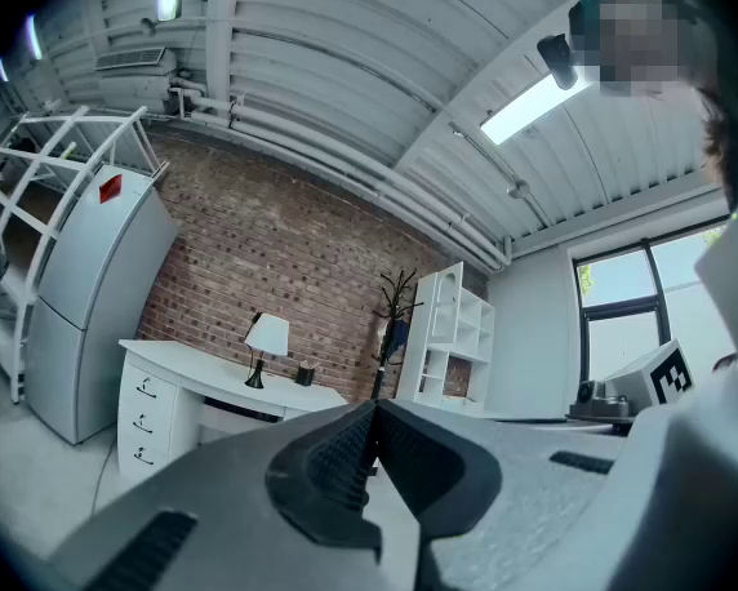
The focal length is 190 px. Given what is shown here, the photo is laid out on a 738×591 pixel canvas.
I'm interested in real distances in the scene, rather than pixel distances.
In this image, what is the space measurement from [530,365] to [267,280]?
2.602 metres

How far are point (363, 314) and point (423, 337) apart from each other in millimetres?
546

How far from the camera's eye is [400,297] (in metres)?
1.857

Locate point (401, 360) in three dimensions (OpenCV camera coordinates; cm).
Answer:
(30.4, 60.3, 173.3)

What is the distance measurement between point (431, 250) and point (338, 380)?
169.6 centimetres

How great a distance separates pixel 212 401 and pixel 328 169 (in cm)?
205.7

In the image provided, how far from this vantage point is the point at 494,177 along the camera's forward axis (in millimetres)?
1597

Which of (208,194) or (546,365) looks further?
(546,365)

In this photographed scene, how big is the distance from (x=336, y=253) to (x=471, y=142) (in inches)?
62.07

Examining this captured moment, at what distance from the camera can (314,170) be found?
5.619ft

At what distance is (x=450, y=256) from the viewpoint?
2.319 m

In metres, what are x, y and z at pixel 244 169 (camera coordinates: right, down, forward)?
(-1.125, -1.149, 1.436)

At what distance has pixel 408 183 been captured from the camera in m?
1.596

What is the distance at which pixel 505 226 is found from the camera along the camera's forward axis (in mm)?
2116

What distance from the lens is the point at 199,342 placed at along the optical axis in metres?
1.088

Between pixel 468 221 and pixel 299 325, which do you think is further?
pixel 468 221

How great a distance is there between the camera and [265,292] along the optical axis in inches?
53.54

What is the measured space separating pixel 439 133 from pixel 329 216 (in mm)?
1159

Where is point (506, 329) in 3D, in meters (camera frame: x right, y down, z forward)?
(1.639, 0.398, 2.023)

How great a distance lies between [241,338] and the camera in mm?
1227

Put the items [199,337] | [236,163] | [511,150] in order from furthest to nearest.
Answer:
[236,163]
[511,150]
[199,337]

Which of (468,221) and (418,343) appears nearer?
(418,343)

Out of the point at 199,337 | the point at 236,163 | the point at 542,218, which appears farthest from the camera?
the point at 542,218
